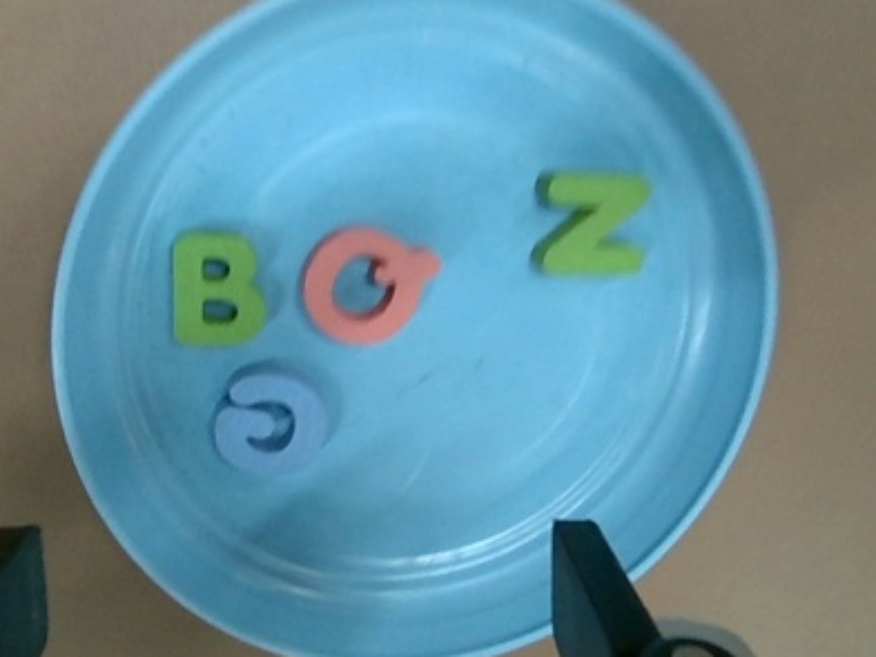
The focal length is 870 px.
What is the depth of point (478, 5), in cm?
22.4
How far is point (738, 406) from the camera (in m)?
0.25
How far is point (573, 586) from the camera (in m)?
0.13
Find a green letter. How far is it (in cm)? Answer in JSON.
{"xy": [219, 306], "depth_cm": 23.7}
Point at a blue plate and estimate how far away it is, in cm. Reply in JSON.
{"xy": [402, 94], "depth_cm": 23.6}
